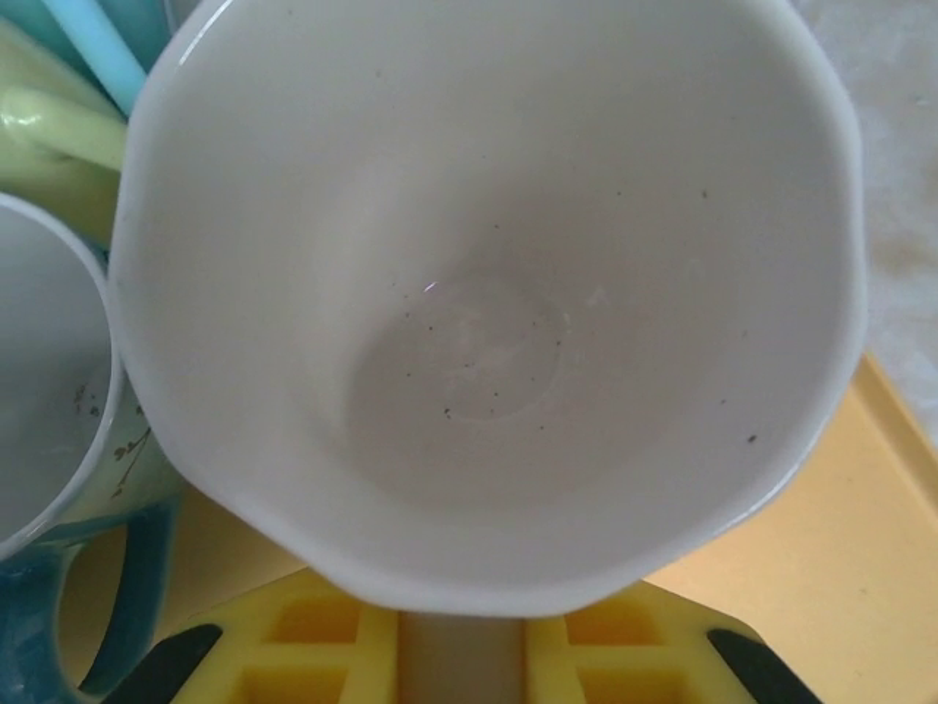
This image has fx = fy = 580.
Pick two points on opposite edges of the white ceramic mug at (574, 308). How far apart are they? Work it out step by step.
Real span ≈ 7.9 cm
Opposite edges: (115, 308), (863, 308)
Span in the image = 863 - 115 = 748 px
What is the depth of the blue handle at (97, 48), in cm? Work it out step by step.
Real span ≈ 1.3 cm
Opposite edges: (83, 59), (118, 34)
Span in the image = √((118 - 83)² + (59 - 34)²) = 43 px
Distance from the camera = focal length · real span / span in the image = 580 · 1.3 / 43 = 17.5 cm
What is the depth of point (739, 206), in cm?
7.6
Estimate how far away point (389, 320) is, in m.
0.130
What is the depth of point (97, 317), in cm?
18.5
